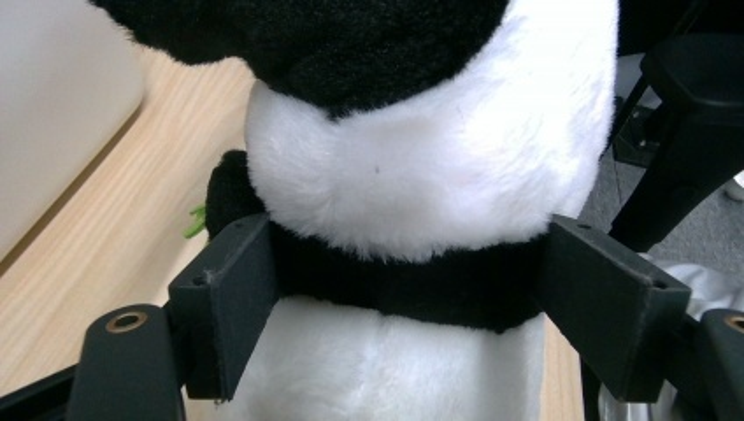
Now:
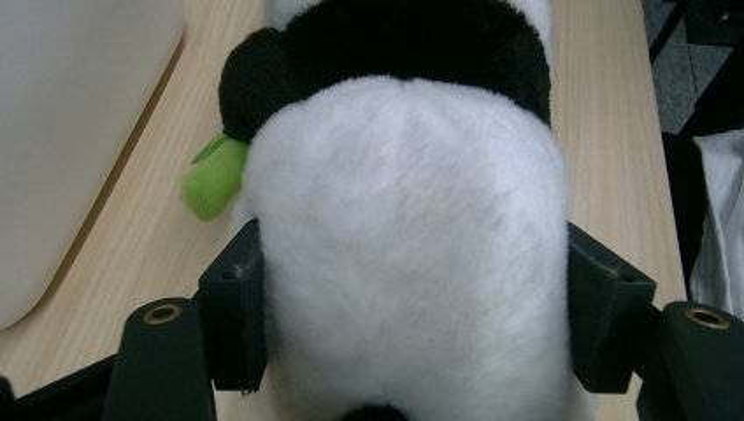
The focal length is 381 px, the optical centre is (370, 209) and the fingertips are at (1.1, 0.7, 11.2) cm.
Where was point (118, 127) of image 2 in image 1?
[47, 187]
